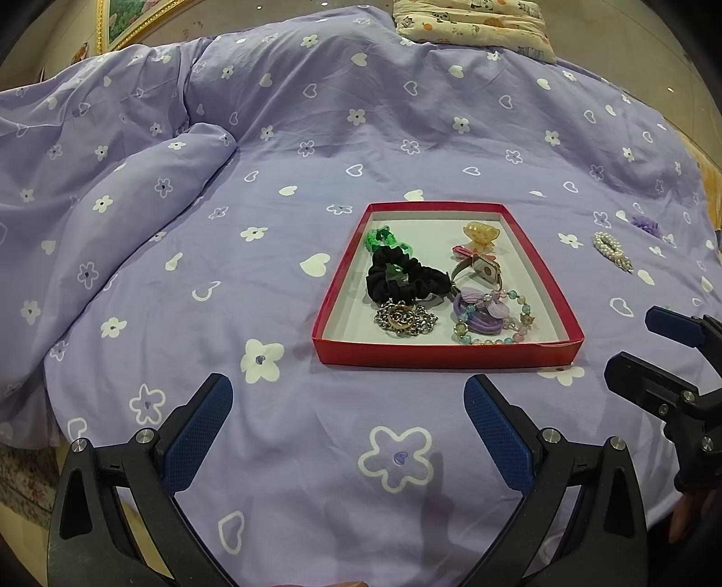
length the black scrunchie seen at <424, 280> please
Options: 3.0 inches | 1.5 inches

3.0 inches

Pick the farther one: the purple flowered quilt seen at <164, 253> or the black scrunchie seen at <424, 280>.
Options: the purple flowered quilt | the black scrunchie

the purple flowered quilt

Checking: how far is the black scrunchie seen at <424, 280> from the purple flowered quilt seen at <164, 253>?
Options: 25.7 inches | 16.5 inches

16.5 inches

